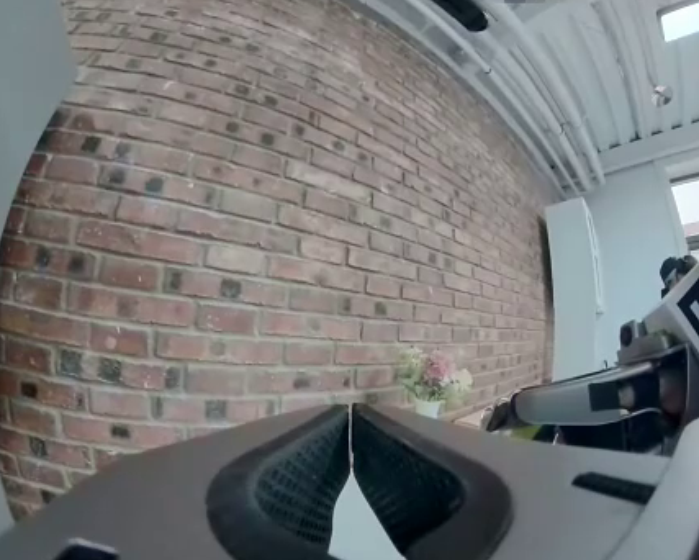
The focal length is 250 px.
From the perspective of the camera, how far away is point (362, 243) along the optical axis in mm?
650

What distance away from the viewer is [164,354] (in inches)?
15.17

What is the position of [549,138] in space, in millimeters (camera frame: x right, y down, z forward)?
(1638, -1172, 1559)

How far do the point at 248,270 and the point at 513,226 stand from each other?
136.5 centimetres

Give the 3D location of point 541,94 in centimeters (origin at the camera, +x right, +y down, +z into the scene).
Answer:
(139.1, -136.1, 129.3)

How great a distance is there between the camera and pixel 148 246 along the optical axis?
1.280 feet

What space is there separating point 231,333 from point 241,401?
142 mm

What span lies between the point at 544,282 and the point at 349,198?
5.133ft

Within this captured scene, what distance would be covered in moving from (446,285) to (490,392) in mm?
549

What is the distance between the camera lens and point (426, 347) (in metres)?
0.739

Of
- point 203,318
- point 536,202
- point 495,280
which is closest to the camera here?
point 203,318

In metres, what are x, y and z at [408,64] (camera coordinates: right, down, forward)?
(0.272, -0.997, 0.925)

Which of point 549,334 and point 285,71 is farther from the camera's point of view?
point 549,334

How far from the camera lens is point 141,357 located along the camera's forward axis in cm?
36.3

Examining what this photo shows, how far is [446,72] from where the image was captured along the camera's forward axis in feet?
3.687

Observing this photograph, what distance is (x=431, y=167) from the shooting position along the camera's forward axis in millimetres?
867

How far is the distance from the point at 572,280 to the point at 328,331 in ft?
5.262

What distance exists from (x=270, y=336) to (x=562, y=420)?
484mm

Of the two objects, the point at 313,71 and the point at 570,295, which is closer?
the point at 313,71

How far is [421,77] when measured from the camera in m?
0.960

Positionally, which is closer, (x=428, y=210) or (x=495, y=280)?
(x=428, y=210)

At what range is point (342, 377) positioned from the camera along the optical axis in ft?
1.880

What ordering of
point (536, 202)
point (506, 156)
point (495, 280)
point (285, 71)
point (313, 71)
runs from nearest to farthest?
point (285, 71) < point (313, 71) < point (495, 280) < point (506, 156) < point (536, 202)
